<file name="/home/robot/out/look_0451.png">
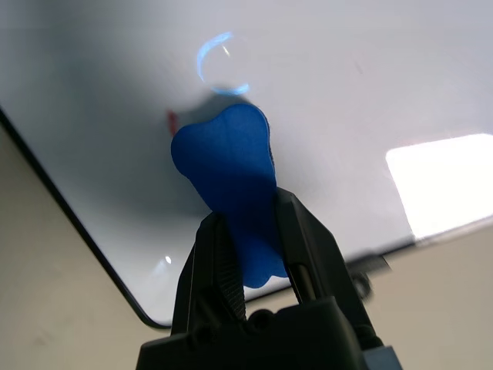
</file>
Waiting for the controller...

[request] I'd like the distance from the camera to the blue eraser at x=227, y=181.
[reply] 0.13 meters
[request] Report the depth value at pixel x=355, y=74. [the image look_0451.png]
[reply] 0.13 meters
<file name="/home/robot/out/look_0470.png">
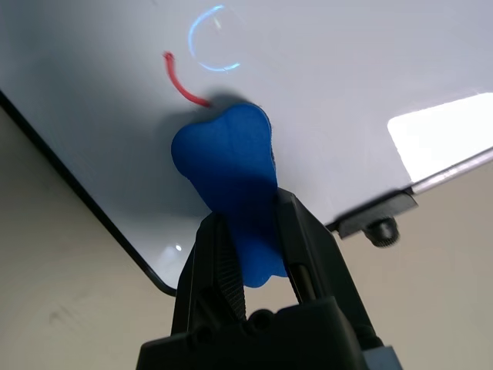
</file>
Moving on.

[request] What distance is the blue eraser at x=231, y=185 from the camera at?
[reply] 0.12 meters
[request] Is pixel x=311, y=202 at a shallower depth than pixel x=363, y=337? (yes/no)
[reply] no
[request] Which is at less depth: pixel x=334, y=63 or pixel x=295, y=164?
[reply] pixel x=334, y=63
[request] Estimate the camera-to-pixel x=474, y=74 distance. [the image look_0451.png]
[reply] 0.14 meters
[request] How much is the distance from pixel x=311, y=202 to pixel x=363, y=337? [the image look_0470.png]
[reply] 0.10 meters
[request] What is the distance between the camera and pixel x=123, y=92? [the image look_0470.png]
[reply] 0.13 meters
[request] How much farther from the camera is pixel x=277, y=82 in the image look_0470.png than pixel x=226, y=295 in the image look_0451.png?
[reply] 0.03 meters
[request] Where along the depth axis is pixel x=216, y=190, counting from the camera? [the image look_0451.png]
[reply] 0.13 meters
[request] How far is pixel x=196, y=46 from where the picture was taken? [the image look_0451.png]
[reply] 0.13 meters
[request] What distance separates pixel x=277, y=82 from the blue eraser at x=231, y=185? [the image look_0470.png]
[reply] 0.05 meters
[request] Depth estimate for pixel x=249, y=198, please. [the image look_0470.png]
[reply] 0.13 meters
